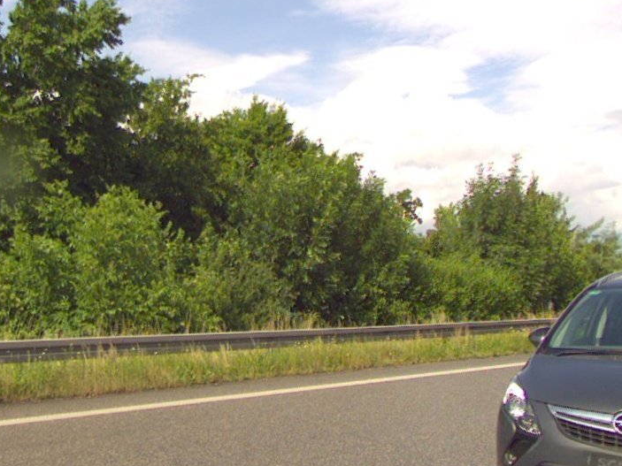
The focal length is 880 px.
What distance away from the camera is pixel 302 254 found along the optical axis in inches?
960

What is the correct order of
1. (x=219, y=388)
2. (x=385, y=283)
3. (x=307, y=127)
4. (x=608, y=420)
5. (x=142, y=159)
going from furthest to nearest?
(x=307, y=127) > (x=385, y=283) > (x=142, y=159) > (x=219, y=388) > (x=608, y=420)

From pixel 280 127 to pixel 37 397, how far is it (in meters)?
22.1

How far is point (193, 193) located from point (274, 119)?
334 inches

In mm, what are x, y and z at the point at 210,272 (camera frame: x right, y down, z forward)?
(-2222, 844, 19646)

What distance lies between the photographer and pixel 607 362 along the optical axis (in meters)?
6.10

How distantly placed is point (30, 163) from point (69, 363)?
12.1 m

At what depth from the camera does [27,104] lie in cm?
2152

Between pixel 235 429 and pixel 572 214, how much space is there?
33.9 metres

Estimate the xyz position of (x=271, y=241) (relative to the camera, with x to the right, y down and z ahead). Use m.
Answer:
(-1.02, 0.22, 22.65)

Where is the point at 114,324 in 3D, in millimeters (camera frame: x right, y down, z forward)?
(-3700, 1665, 16487)

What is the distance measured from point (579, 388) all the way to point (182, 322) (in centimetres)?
1171

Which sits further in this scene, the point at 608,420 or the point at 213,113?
the point at 213,113

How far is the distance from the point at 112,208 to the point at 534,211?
22.3m

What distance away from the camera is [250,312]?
67.0ft

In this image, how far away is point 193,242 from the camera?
81.0ft

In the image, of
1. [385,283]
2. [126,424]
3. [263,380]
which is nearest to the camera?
[126,424]

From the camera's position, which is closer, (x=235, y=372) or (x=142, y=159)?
(x=235, y=372)

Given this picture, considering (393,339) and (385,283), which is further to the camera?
(385,283)

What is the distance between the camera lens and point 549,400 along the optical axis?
593 centimetres

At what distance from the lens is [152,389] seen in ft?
41.6

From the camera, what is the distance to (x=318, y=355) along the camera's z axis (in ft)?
54.5

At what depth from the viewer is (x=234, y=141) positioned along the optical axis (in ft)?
89.3
